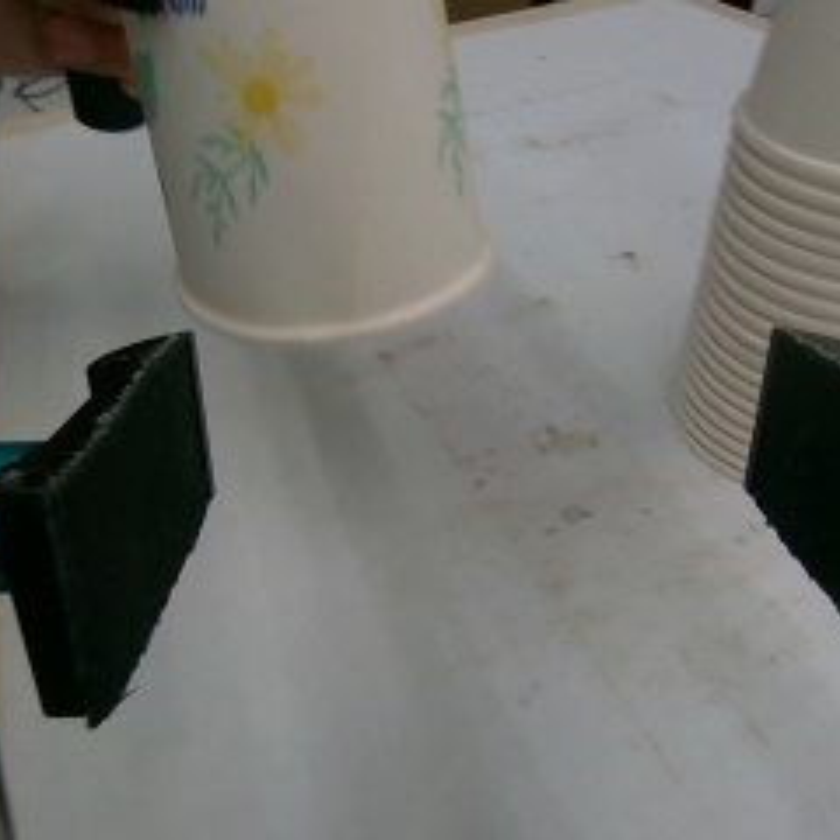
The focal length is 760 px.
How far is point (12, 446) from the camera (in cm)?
8.4
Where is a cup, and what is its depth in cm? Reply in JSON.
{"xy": [299, 92], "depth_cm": 12.4}
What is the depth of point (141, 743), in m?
0.184
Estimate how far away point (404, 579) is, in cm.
21.3
